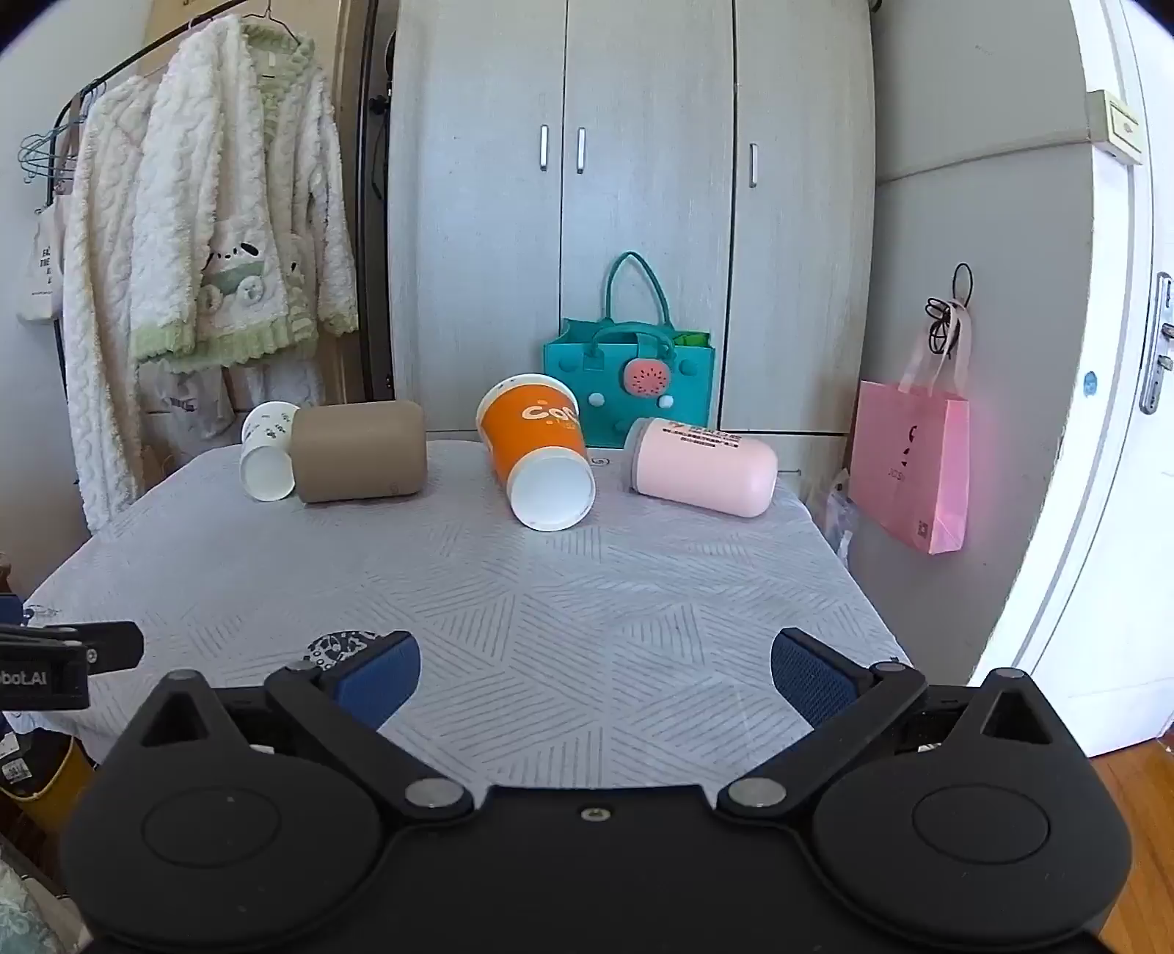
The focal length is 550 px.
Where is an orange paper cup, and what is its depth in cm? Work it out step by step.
Location: (527, 419)
Edges: (495, 470), (582, 435)
Apparent size = √((582 − 495)² + (470 − 435)²) = 94 px
Physical size ≈ 6.6 cm
Distance = focal length × physical size / apparent size = 550 × 6.6 / 94 = 38.6 cm
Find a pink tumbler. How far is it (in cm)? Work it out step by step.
Location: (706, 468)
Edges: (630, 451), (775, 484)
Apparent size = √((775 − 630)² + (484 − 451)²) = 149 px
Physical size ≈ 11.1 cm
Distance = focal length × physical size / apparent size = 550 × 11.1 / 149 = 41.0 cm
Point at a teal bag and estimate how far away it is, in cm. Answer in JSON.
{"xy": [625, 372], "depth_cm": 88.1}
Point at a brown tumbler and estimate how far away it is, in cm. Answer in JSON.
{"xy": [348, 452], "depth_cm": 37.0}
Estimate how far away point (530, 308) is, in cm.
102.7
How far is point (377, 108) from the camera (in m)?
1.009
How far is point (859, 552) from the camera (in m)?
1.119
